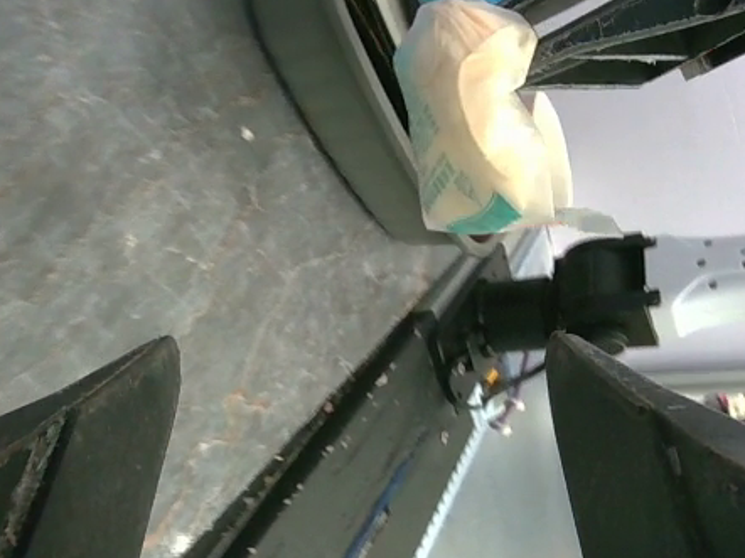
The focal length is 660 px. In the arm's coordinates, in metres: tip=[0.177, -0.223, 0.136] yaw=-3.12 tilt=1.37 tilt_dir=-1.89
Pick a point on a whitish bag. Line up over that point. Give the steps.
Whitish bag: pixel (491, 155)
Going straight down, the gripper lands at: (19, 387)
Error right in the picture: about 0.038 m
Error up in the picture: about 0.059 m
Picture right, in the arm's axes = (cos(yaw), sin(yaw)) = (cos(-3.12), sin(-3.12)) = (-1.000, -0.022)
Picture up, in the arm's axes = (-sin(yaw), cos(yaw)) = (0.022, -1.000)
Move = error right * picture right + error up * picture up = 0.038 * (-1.000, -0.022) + 0.059 * (0.022, -1.000) = (-0.037, -0.060) m
Goal = tip + move = (0.177, -0.223) + (-0.037, -0.060) = (0.140, -0.283) m
Distance to move = sqrt((-0.037)^2 + (-0.060)^2) = 0.070 m
Lined up to begin with (within 0.02 m)? 0.070 >= 0.02, so no
